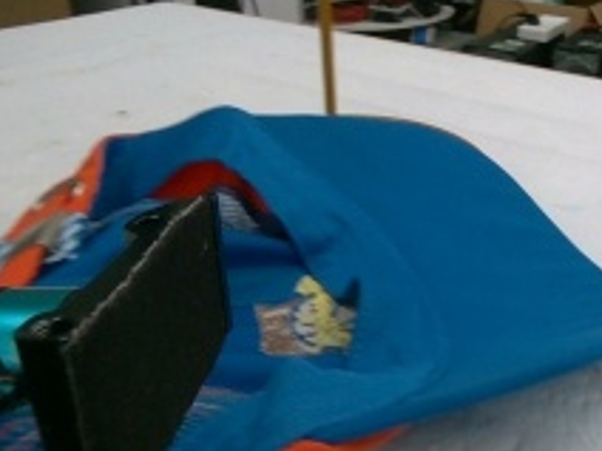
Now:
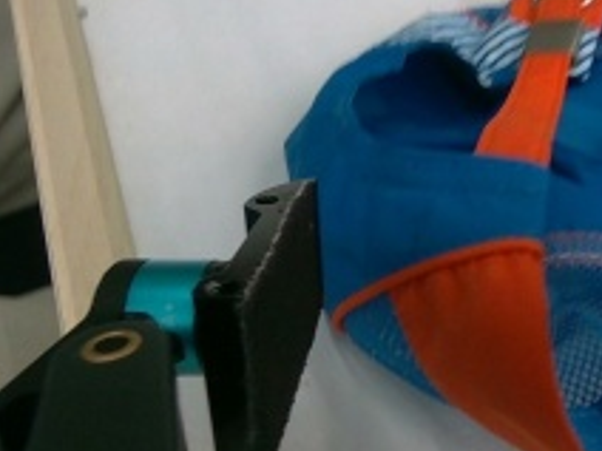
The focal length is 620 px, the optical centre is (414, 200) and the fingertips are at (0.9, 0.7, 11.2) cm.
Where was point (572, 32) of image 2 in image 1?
[46, 225]
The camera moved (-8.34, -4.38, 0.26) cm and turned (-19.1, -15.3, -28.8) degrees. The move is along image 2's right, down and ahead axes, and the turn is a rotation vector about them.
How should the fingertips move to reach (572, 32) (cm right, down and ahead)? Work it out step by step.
Match in image 1: (46, 225)
Lens distortion: small
Without the rotation = (46, 225) rotated by (19.1, 15.3, 28.8) degrees = (300, -111)
Parallax in x = 300 − 572 = -272 px
Pixels from centre = 300 − 414 = -114 px
Depth = (focal length × move right − pixels from centre × move ahead) ÷ parallax = (620 × (-8.34) − (-114) × 0.26) ÷ (-272) = (-5170.8 − (-29.64)) ÷ (-272) = -5141.16 ÷ (-272) = 18.9 cm
Right of the camera = (x − centre x) × depth ÷ focal length = (572 − 414) × 18.9 ÷ 620 = 4.8 cm
Down from the camera = (y − centre y) × depth ÷ focal length = (32 − 200) × 18.9 ÷ 620 = -5.1 cm
Offset = (right, down, depth) − fingertips = (4.8, -5.1, 18.9) − (0.9, 0.7, 11.2) = (3.9, -5.8, 7.7) cm
Would closing now pinch that exact spot? no
